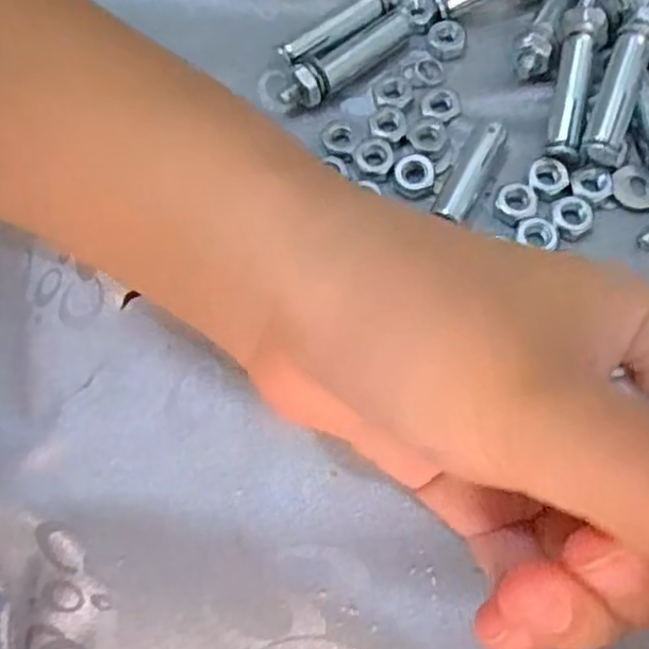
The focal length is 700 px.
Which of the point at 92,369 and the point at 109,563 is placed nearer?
the point at 109,563

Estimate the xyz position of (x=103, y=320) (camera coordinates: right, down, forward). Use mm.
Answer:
(-68, -1, 221)

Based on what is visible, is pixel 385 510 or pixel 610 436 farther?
pixel 385 510

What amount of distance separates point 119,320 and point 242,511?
71 mm

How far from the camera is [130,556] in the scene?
0.192m

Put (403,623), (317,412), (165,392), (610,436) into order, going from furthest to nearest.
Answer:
(165,392)
(403,623)
(317,412)
(610,436)

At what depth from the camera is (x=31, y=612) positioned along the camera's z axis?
0.654ft

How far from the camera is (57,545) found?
197 mm

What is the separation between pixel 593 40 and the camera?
0.754 feet

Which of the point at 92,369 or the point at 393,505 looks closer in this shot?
the point at 393,505

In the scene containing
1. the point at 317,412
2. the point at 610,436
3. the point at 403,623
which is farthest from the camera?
the point at 403,623

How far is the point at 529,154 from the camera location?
23.1 cm

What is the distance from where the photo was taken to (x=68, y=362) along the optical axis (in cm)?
22.0

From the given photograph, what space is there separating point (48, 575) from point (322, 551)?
7.6 cm

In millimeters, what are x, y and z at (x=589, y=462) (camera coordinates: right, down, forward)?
(39, 20, 103)

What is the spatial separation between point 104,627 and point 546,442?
0.135 metres

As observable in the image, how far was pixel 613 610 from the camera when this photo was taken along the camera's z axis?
11.8 cm

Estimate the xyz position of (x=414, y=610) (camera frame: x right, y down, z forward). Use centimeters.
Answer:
(2.4, 7.5, 18.4)

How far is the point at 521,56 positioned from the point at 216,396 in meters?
0.153

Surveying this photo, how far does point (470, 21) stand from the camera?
0.253 meters

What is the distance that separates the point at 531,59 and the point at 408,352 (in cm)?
16.2

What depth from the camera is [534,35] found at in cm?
23.9

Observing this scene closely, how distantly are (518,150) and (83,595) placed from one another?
0.615 feet
